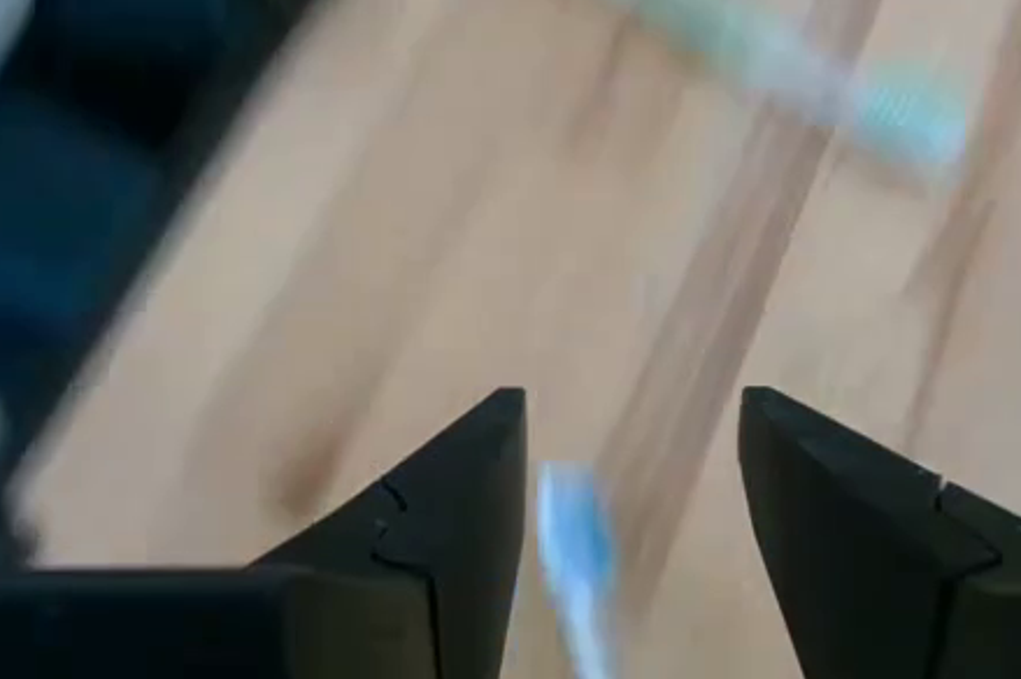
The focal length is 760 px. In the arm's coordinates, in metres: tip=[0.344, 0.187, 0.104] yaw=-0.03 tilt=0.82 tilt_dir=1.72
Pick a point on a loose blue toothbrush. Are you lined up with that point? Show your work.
Loose blue toothbrush: pixel (575, 561)
Where the gripper would land if lowered vertically: (670, 515)
Offset right in the image ≈ -0.026 m
Offset up in the image ≈ -0.012 m
Image right, in the arm's axes = (cos(yaw), sin(yaw)) = (cos(-0.03), sin(-0.03)) = (1.000, -0.030)
Image up, in the arm's axes = (-sin(yaw), cos(yaw)) = (0.030, 1.000)
Move = offset right * image right + offset up * image up = -0.026 * (1.000, -0.030) + (-0.012) * (0.030, 1.000) = (-0.026, -0.011) m
New position = tip + move = (0.344, 0.187) + (-0.026, -0.011) = (0.318, 0.176) m
Length of the move = sqrt((-0.026)^2 + (-0.011)^2) = 0.028 m
Lined up (within 0.02 m)? 0.028 >= 0.02, so no
